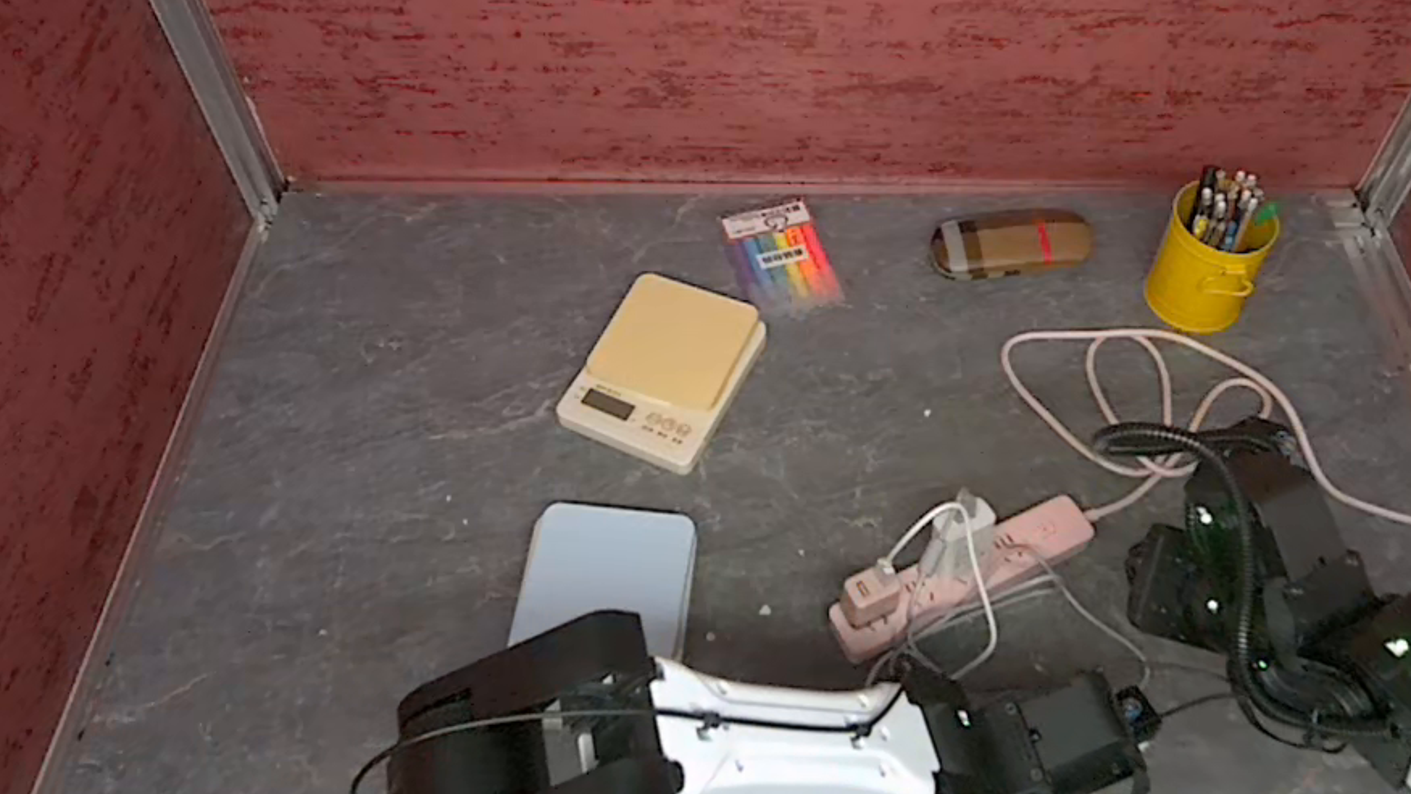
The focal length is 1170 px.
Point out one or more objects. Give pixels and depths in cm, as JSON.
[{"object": "yellow pen cup", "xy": [1219, 225], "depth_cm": 100.1}, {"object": "colourful highlighter pack", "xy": [781, 255], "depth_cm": 115.7}, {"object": "brown pencil case", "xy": [973, 244], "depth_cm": 114.8}]
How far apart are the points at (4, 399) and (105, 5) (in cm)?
34.6
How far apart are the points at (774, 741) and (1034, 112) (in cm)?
81.0
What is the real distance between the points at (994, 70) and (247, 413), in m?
0.77
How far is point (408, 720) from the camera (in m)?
0.51
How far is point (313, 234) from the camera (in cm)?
119.8
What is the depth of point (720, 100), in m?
1.18
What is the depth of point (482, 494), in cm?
100.7
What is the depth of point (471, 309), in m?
1.14
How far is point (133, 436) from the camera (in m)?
1.03
